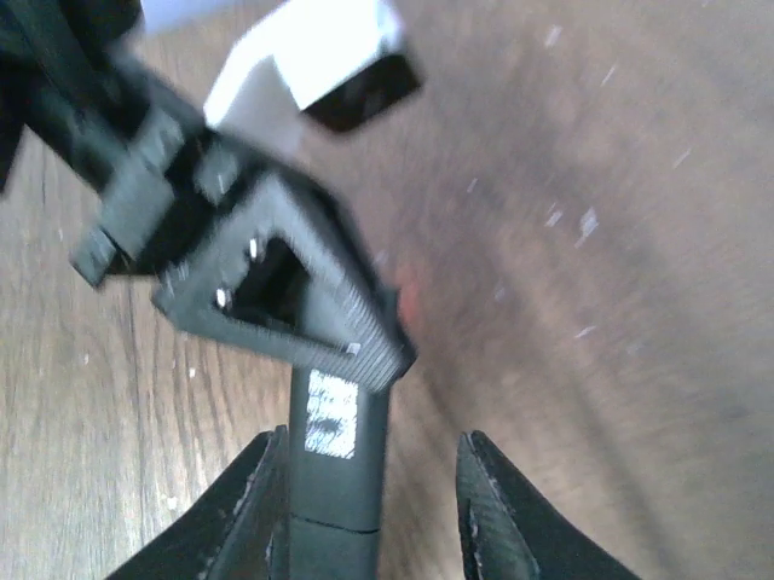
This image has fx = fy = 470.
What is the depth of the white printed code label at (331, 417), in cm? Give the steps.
Real size ≈ 2.9 cm
Edges: (329, 455), (334, 376)
Size in pixels = √((334 - 329)² + (455 - 376)²) = 79 px
Distance from the camera = focal length × real size / size in pixels = 470 × 2.9 / 79 = 17.3 cm
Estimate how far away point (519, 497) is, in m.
0.07
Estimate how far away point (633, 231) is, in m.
0.27
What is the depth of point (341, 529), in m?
0.17
